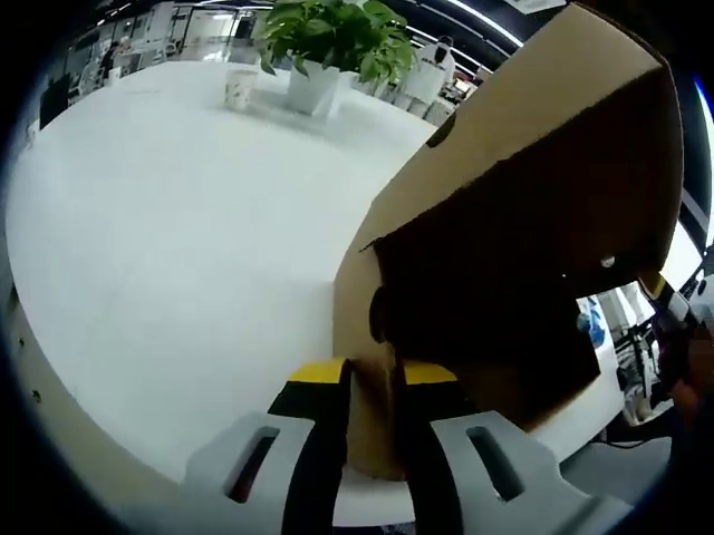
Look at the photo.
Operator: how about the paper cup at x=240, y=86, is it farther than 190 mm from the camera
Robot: Yes.
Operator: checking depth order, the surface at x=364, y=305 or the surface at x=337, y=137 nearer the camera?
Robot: It's the surface at x=364, y=305.
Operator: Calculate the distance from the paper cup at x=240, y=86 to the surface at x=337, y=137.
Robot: Looks like 238 mm.
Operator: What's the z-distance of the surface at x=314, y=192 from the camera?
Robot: 280 mm, roughly.
